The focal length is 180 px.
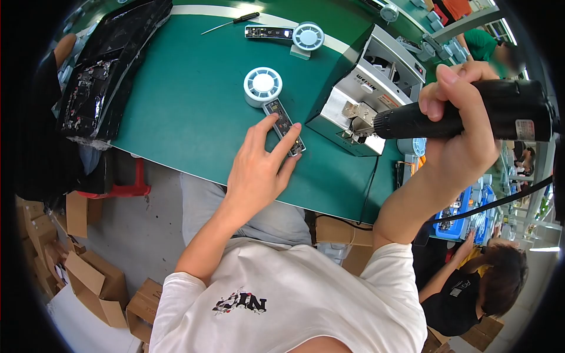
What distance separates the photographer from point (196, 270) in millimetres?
286

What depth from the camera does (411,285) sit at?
0.210m

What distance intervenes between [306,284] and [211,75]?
1.367 ft

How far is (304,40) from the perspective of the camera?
0.262 m

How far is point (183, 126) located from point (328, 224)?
73.4 cm

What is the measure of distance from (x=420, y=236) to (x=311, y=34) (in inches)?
21.64

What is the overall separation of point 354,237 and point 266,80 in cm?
79.4

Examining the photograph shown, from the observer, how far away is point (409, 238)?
10.17 inches

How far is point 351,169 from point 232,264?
0.338 meters

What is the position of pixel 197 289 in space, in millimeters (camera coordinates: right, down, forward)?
(-177, 206, 254)

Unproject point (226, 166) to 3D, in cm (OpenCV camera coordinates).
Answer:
(-11.1, -2.0, 29.0)

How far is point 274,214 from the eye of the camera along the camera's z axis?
444 millimetres

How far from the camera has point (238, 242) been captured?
0.435m

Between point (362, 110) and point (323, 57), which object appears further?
point (323, 57)

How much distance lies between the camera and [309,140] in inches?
12.95

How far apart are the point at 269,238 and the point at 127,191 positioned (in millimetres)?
967

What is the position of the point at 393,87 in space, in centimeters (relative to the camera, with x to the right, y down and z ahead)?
(13.7, -12.5, 19.6)

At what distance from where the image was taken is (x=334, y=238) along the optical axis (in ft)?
2.630

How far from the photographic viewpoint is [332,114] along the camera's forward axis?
0.247 m
